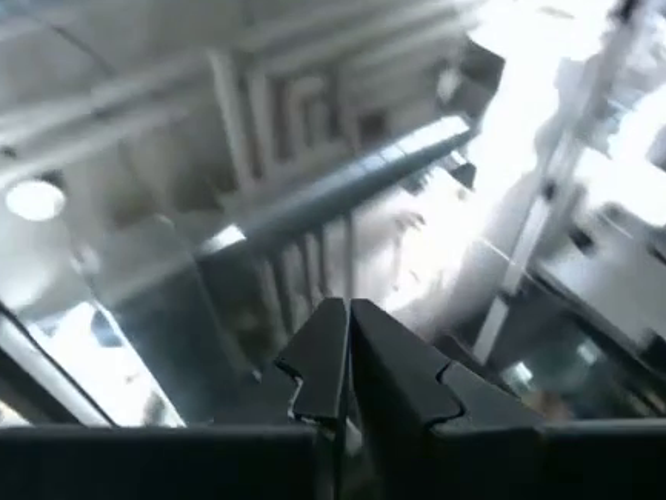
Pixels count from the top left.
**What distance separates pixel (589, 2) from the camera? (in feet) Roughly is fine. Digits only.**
10

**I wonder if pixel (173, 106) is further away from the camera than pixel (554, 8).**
no

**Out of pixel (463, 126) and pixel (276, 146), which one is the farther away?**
pixel (463, 126)

